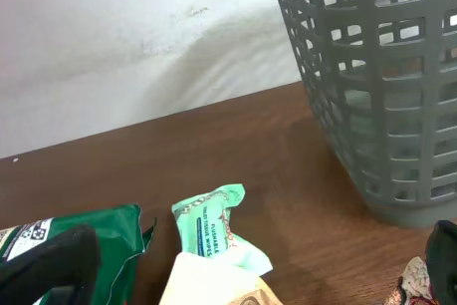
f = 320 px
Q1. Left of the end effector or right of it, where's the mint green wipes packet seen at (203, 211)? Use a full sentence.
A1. The lateral correction needed for the mint green wipes packet seen at (203, 211) is to the left.

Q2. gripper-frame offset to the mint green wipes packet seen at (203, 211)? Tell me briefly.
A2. You'd move 6.4cm left, 13.4cm down and 16.7cm forward.

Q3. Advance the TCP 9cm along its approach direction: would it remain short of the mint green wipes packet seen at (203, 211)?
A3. yes

